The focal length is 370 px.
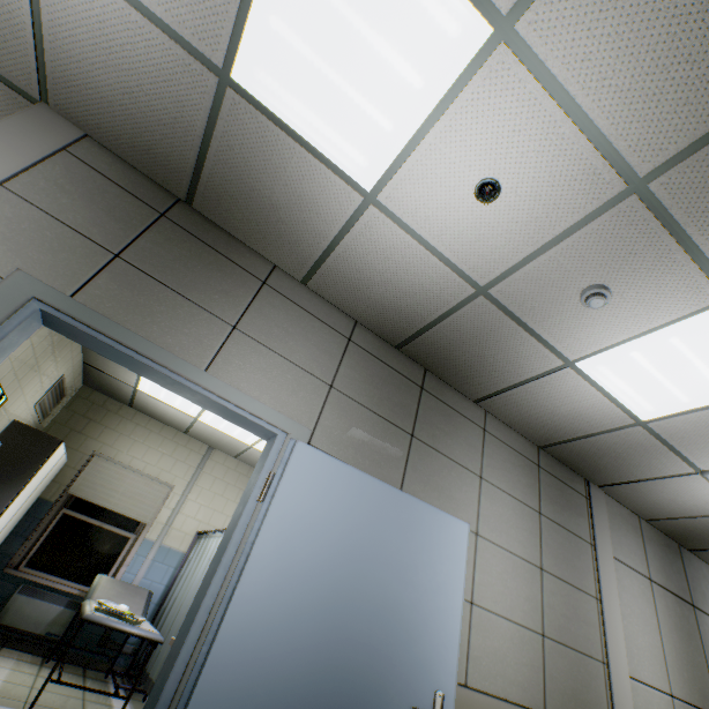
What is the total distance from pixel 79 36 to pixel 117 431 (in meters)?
5.71

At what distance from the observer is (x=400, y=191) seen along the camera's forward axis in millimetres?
2232

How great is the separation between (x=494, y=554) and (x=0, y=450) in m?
5.31

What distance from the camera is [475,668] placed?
2484mm

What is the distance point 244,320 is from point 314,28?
167 centimetres

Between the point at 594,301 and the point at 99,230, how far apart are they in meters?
3.15

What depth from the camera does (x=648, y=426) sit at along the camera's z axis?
10.5 ft

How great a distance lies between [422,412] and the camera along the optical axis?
10.5 feet

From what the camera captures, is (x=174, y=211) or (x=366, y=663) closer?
(x=366, y=663)

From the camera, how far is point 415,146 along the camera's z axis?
6.67 feet

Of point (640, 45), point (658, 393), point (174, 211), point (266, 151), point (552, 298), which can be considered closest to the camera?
point (640, 45)

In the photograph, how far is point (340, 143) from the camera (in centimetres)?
212

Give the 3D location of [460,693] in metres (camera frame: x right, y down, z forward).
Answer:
(0.67, 2.15, 2.31)

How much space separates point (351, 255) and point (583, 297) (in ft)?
5.16

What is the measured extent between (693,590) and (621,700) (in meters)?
2.41

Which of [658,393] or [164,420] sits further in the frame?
[164,420]

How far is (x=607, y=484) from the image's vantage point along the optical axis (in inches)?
162

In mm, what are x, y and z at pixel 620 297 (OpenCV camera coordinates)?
(1706, -366, 2350)

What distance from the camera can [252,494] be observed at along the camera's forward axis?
2.17 meters

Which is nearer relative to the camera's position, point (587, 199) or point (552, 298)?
point (587, 199)

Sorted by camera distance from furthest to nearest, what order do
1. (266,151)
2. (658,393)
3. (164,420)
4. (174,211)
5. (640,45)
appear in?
(164,420) → (658,393) → (174,211) → (266,151) → (640,45)

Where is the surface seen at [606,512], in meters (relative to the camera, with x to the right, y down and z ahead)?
(2.84, 1.77, 4.09)

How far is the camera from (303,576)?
202 cm
